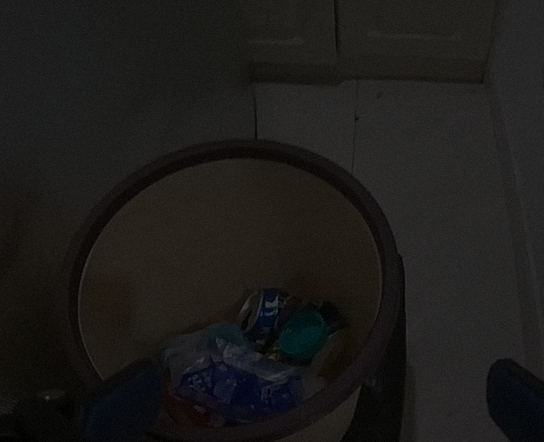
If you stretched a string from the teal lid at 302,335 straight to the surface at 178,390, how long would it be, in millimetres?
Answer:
around 137 millimetres
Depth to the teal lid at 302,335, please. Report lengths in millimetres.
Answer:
around 536 millimetres
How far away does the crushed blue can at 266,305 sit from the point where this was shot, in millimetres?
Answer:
around 535 millimetres
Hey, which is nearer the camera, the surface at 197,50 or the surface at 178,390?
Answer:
the surface at 178,390
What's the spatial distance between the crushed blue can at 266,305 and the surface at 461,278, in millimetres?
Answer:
around 523 millimetres
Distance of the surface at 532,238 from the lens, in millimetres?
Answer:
around 851 millimetres
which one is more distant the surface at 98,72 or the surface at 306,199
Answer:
the surface at 98,72
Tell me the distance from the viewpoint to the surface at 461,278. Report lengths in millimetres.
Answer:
around 928 millimetres
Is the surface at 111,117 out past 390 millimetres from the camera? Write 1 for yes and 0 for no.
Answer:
1
